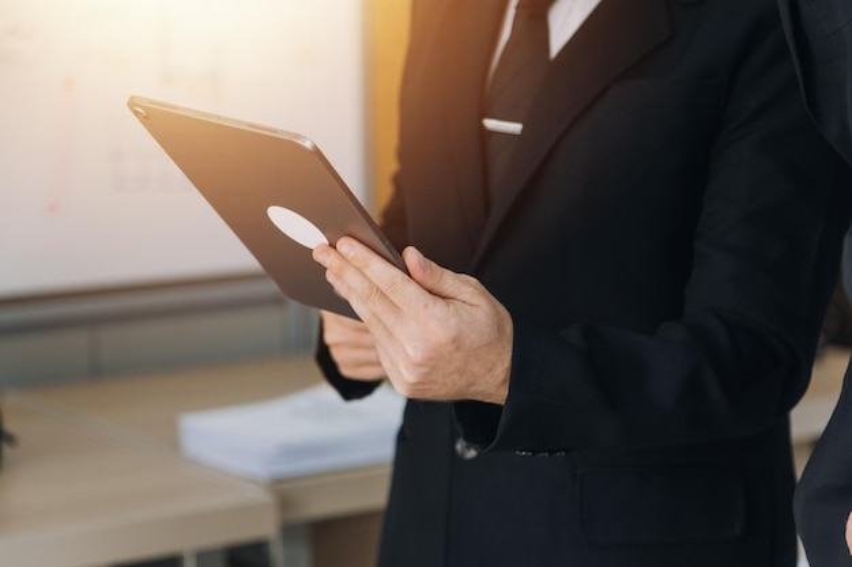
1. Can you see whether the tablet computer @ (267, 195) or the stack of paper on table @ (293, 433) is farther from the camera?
The stack of paper on table is further.
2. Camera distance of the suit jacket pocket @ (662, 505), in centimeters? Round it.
I'd say 184 cm.
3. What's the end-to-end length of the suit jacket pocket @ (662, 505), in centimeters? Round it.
Approximately 14 cm.
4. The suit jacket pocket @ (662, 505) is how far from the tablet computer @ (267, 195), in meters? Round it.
0.43 m
